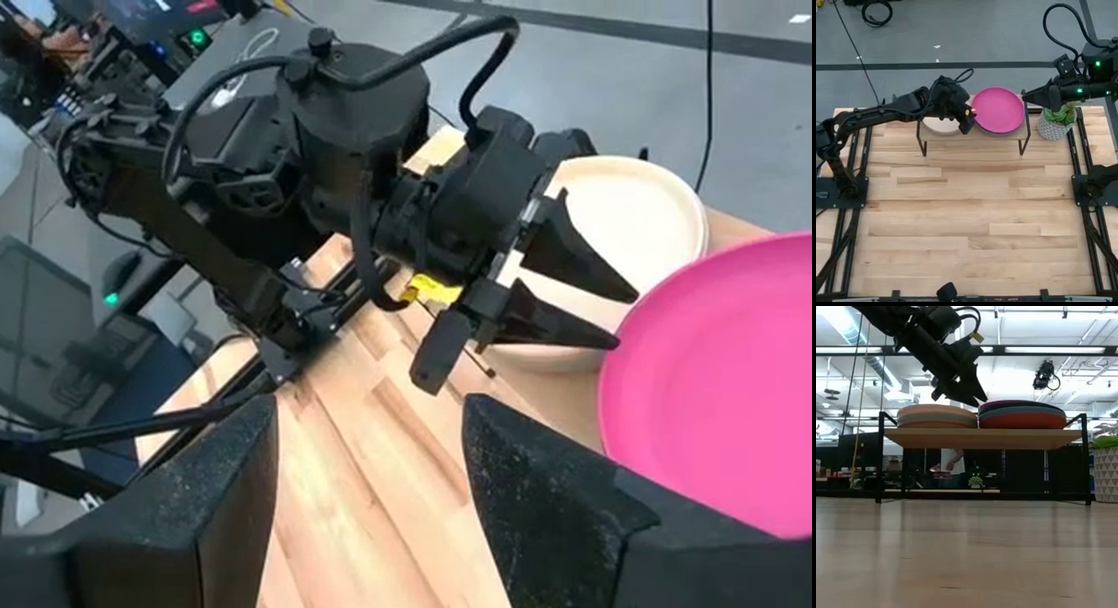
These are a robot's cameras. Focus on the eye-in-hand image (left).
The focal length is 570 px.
(1) The cream plate near (628,212) within 70 cm of the fingers' ends?
Solution: Yes
(2) Sideways, where's the magenta plate near (765,383) compared to the fingertips? Reply in plain English.
Solution: Something like 23.7 cm to the right.
